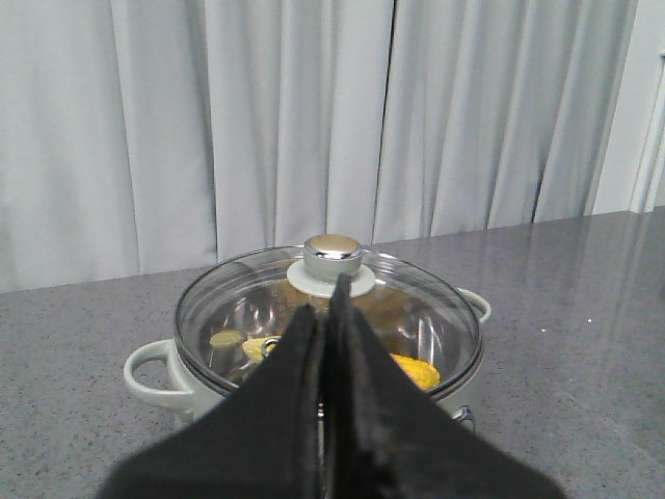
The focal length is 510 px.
The range from the camera to point column 488, row 396 is 53 centimetres.
The depth at point column 91, row 281 is 76 centimetres.
Point column 532, row 151 sits 102 centimetres from the camera.
Depth comparison of point column 396, row 371 and point column 441, row 174: the farther is point column 441, row 174.
A string stretched from point column 532, row 151 to point column 602, row 25 would measure 26 centimetres.
In this image, the depth of point column 528, row 448 is roughly 47 centimetres.
